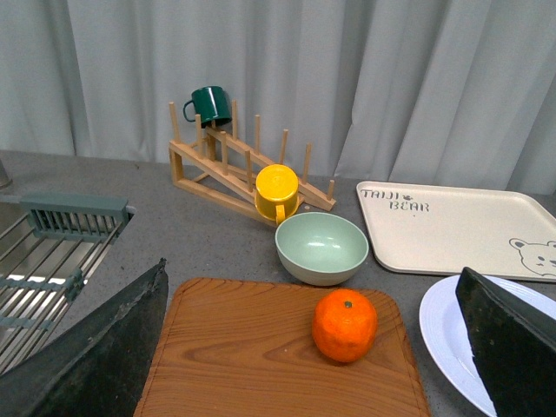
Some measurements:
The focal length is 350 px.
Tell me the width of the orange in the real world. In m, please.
Probably around 0.069 m.

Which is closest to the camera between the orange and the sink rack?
The orange is closest.

